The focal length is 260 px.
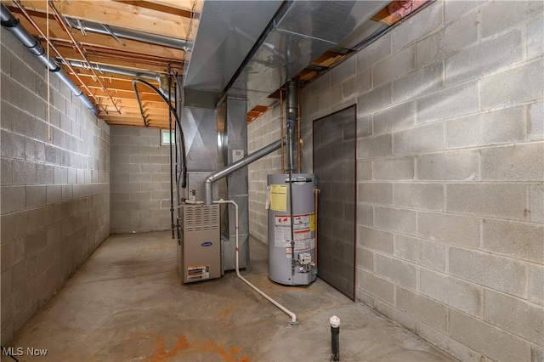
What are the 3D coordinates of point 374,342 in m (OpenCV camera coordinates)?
(0.69, 1.10, 1.75)

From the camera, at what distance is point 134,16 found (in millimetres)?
1979

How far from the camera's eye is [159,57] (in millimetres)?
2656

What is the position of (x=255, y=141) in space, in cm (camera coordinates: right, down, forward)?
(-32, -75, 491)

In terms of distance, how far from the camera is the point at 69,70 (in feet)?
9.77

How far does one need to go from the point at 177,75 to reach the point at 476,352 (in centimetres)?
354

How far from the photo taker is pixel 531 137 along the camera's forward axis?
1.25m

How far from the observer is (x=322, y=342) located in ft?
5.77

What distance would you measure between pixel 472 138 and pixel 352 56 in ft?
4.38

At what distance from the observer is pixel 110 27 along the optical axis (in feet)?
6.82

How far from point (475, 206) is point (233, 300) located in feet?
6.65

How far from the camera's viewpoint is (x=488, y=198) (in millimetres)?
1420

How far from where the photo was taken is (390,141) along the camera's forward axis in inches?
78.8

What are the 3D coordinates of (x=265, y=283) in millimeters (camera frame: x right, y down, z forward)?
(-69, 1111, 2793)

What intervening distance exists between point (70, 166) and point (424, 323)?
3857mm

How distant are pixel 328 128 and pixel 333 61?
67 centimetres

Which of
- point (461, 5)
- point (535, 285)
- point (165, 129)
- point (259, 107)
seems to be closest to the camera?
point (535, 285)

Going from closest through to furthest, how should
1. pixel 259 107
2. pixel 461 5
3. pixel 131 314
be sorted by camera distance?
pixel 461 5 → pixel 131 314 → pixel 259 107

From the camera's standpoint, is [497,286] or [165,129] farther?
[165,129]

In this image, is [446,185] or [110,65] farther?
[110,65]

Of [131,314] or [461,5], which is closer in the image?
[461,5]

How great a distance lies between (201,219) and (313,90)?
1.92 metres

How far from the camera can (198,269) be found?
274cm
